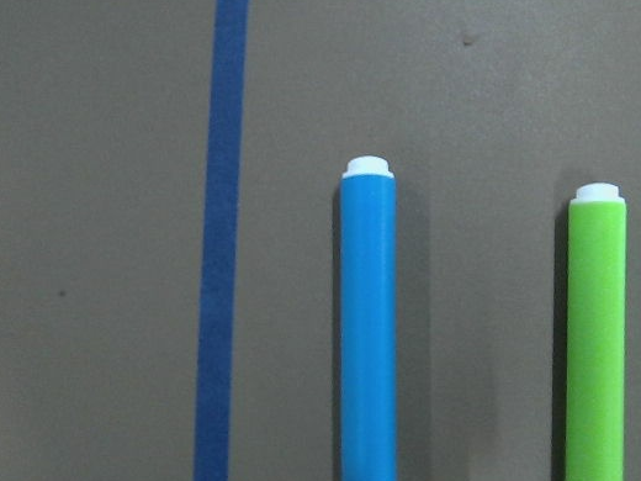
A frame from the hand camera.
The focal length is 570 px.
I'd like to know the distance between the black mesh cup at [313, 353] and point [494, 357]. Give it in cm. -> I can't spot any black mesh cup.
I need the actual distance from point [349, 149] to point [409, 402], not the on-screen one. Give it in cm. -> As the crow flies, point [349, 149] to point [409, 402] is 7.8cm.
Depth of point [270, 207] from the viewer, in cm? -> Point [270, 207] is at a depth of 17.3cm.
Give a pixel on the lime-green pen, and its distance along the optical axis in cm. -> [597, 363], 15.4cm
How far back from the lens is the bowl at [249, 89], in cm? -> I don't see the bowl anywhere in the frame.
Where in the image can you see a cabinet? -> I can't spot any cabinet.
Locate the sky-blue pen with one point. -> [369, 350]
